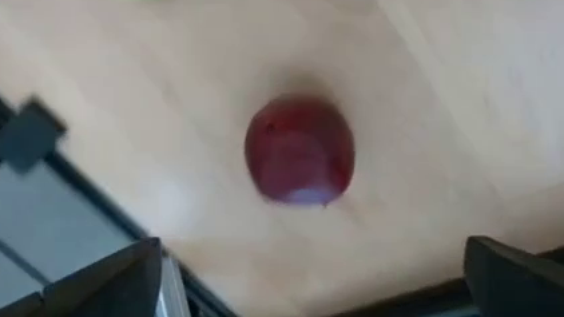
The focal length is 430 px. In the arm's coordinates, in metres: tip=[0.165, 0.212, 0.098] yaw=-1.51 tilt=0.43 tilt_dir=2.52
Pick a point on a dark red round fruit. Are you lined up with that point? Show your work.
Dark red round fruit: pixel (300, 143)
Spot straight below the gripper: (358, 88)
Offset right in the image ~ -0.018 m
Offset up in the image ~ -0.010 m
Image right, in the arm's axes = (cos(yaw), sin(yaw)) = (cos(-1.51), sin(-1.51)) = (0.061, -0.998)
Image up, in the arm's axes = (-sin(yaw), cos(yaw)) = (0.998, 0.061)
Move = offset right * image right + offset up * image up = -0.018 * (0.061, -0.998) + (-0.010) * (0.998, 0.061) = (-0.011, 0.017) m
Target = tip + move = (0.165, 0.212) + (-0.011, 0.017) = (0.154, 0.229) m
Length of the move = sqrt((-0.011)**2 + 0.017**2) = 0.02025 m
Lined up (within 0.02 m)? 0.02025 >= 0.02, so no
